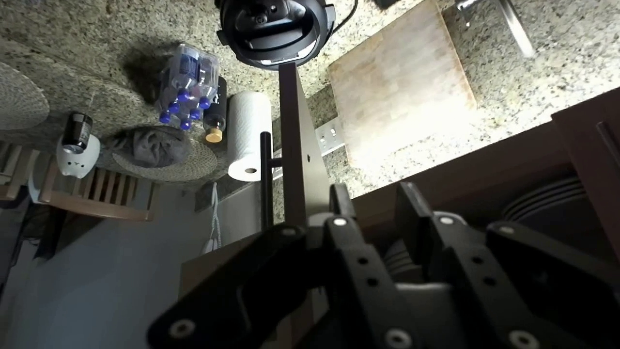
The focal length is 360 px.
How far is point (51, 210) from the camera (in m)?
2.70
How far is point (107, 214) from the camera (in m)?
1.64
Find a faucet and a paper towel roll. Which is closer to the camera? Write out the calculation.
Faucet: at (516, 28), depth ~ 68.3 cm
Paper towel roll: at (249, 126), depth ~ 119.6 cm
Compare the depths: 68.3 < 119.6
Closer: faucet
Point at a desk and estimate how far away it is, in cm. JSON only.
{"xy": [120, 28], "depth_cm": 96.0}
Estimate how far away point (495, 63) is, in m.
0.89
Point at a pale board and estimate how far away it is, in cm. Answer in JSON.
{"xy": [402, 82], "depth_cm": 98.8}
